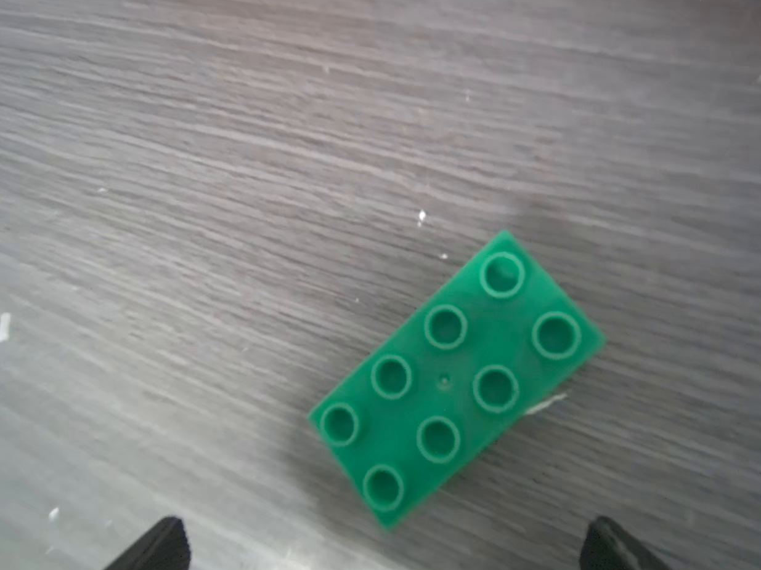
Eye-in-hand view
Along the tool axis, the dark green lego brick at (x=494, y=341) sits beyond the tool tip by 0.9cm.
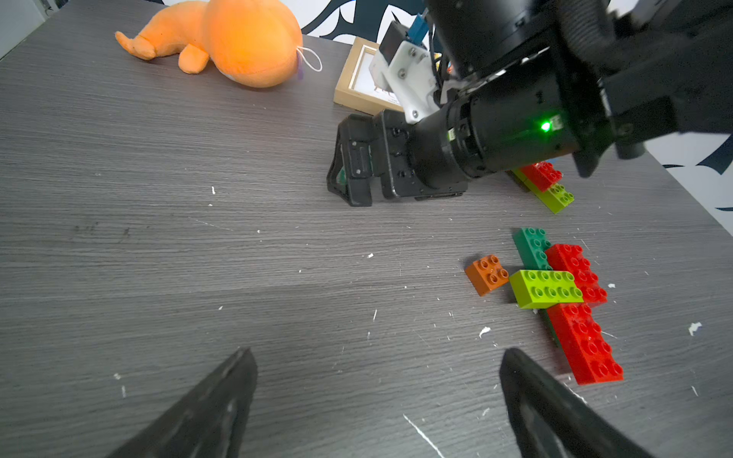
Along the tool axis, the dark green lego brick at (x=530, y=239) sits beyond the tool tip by 21.1cm.
